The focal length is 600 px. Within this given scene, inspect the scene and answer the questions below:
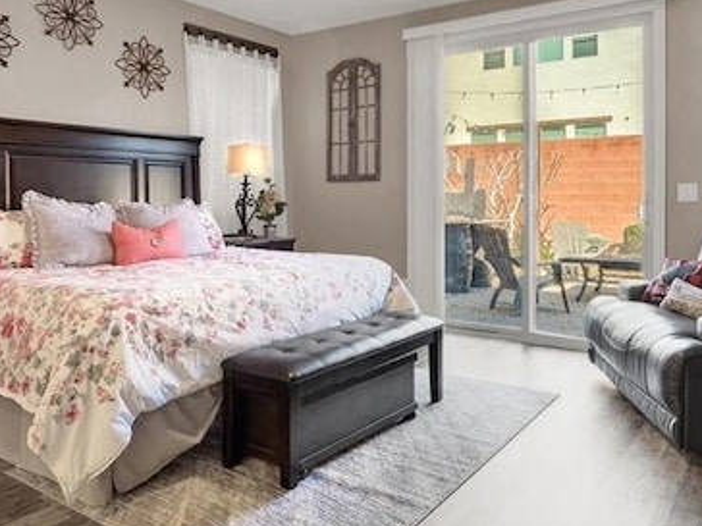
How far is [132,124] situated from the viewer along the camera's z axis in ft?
15.3

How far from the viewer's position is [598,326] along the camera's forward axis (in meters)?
3.49

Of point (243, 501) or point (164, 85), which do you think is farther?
point (164, 85)

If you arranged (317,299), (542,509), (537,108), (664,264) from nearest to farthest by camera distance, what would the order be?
(542,509) → (317,299) → (664,264) → (537,108)

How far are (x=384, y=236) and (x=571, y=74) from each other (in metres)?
2.13

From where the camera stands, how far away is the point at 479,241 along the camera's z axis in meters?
5.13

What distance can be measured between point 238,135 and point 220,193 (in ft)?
1.82

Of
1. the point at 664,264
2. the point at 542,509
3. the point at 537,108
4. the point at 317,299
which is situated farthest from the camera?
the point at 537,108

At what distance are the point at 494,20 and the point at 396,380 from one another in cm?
310

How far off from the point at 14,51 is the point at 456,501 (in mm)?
3829

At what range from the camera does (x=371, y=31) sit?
545 cm

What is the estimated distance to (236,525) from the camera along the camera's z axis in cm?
221

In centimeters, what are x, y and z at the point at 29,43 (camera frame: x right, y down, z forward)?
(-213, -147, 404)

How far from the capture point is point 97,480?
7.72ft

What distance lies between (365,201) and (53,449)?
379cm

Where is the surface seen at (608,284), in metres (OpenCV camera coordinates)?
(1.97, 0.16, 4.53)

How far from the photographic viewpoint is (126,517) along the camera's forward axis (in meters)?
2.29

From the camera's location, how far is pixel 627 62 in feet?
13.8

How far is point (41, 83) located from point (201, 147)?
1.33 metres

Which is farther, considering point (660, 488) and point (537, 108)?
point (537, 108)

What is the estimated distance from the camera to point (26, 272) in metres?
3.10

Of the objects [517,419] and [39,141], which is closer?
[517,419]

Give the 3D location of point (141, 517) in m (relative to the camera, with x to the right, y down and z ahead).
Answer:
(-0.75, 0.91, 2.28)
